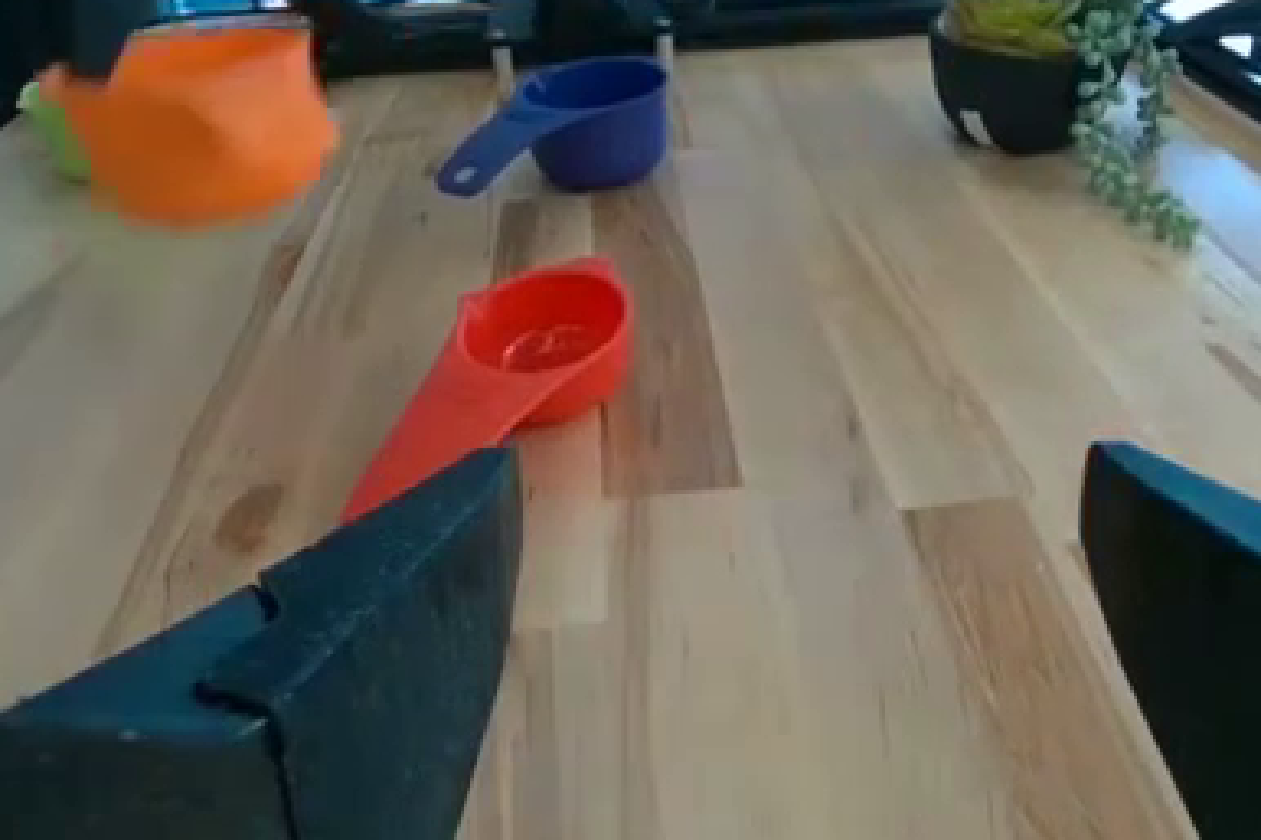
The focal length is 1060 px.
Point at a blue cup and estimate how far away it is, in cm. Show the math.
Pixel: (586, 119)
Opposite edges: (476, 127), (669, 122)
Apparent span = √((669 − 476)² + (127 − 122)²) = 193 px
Real span ≈ 9.4 cm
Depth = focal length × real span ÷ apparent span = 1060 × 9.4 ÷ 193 = 51.6 cm
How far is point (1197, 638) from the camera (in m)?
0.085
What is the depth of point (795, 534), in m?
0.314
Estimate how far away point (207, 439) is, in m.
0.364
